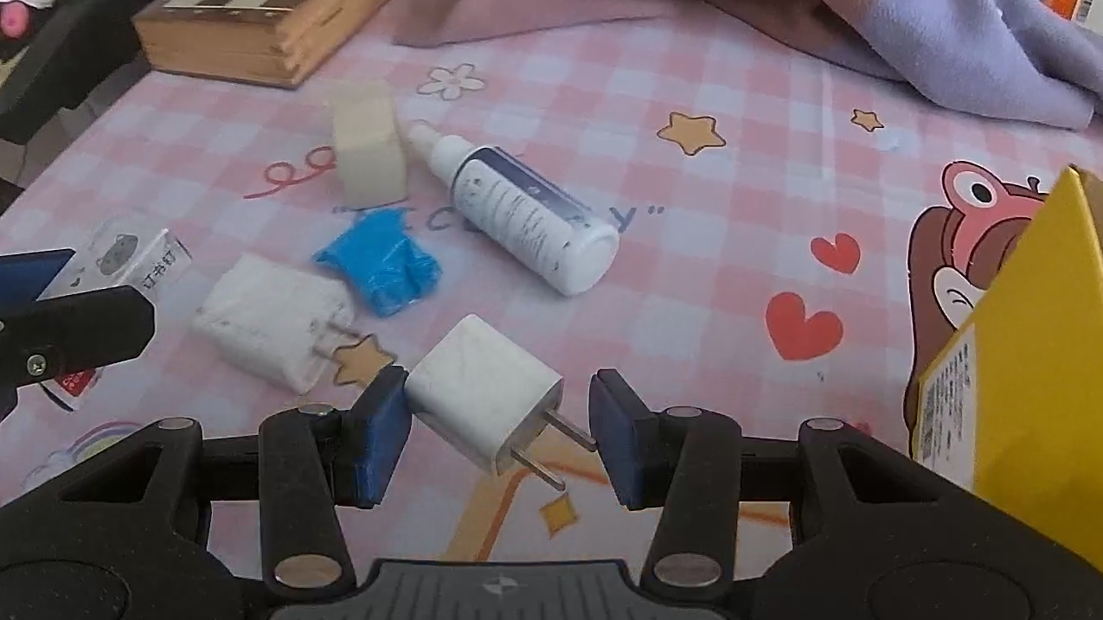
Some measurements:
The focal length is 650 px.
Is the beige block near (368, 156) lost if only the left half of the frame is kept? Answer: no
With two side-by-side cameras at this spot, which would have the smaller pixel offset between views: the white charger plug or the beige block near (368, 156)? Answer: the beige block
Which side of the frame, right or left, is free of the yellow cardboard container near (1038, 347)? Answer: left
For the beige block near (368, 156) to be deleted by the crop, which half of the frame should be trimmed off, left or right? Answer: left
